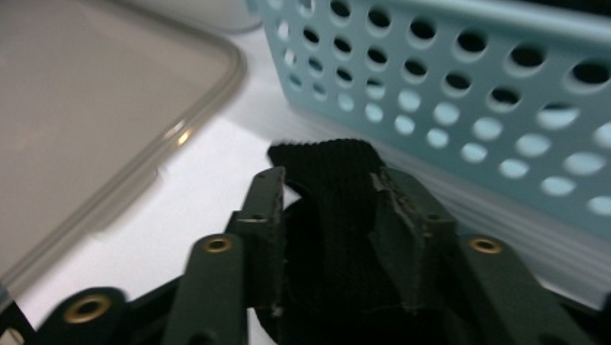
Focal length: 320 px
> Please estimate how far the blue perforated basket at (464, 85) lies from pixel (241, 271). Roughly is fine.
~0.10 m
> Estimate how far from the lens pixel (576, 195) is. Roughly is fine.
~0.11 m
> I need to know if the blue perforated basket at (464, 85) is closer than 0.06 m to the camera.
No
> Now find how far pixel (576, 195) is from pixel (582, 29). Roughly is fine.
~0.07 m
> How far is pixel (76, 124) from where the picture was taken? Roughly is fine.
~0.20 m
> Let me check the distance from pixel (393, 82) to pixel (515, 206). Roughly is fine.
~0.08 m
